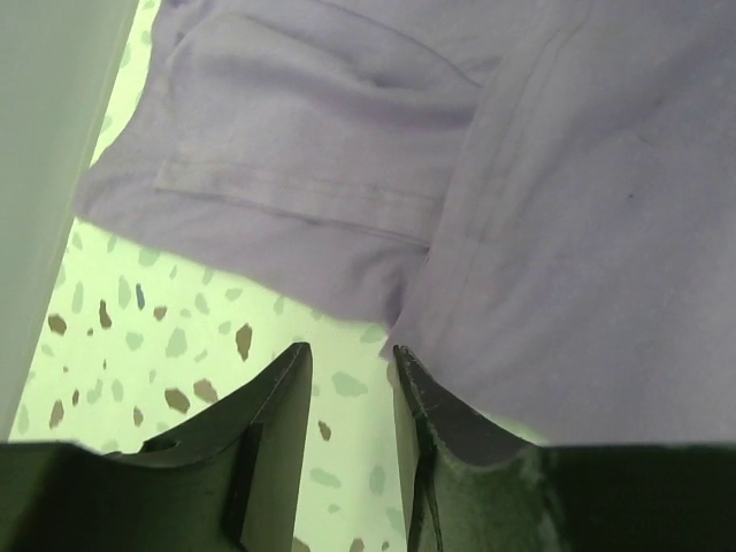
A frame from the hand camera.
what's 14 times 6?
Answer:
14 times 6 is 84.
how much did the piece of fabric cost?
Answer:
i can't tell the fabric's price from a photo.
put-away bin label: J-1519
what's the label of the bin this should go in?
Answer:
J-1519
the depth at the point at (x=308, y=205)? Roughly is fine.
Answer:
24 cm.
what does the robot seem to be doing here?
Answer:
probably folding or picking up fabric
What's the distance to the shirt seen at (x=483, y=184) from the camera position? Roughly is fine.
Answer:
20 cm.
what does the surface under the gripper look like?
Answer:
a pale, terrazzo-style speckled surface
